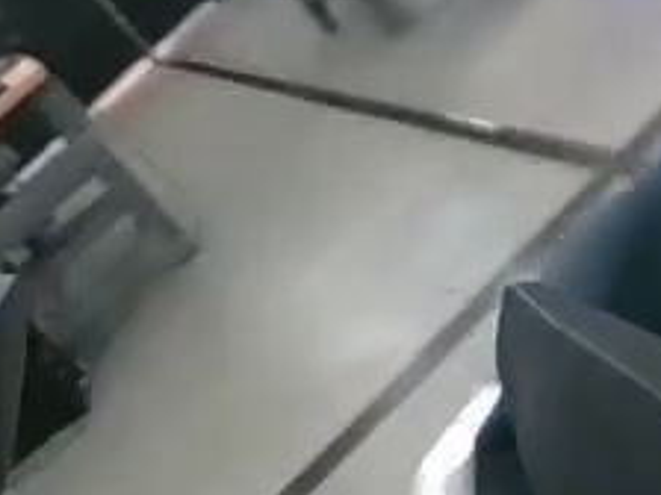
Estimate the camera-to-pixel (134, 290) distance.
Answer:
About 3.38 meters from the camera.
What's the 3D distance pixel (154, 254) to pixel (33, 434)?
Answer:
It comes to 0.82 meters.
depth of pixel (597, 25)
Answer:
Maybe 2.86 meters.
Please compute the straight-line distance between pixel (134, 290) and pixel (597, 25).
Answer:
About 1.76 meters.
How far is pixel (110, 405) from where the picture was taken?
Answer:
Its depth is about 2.90 meters.
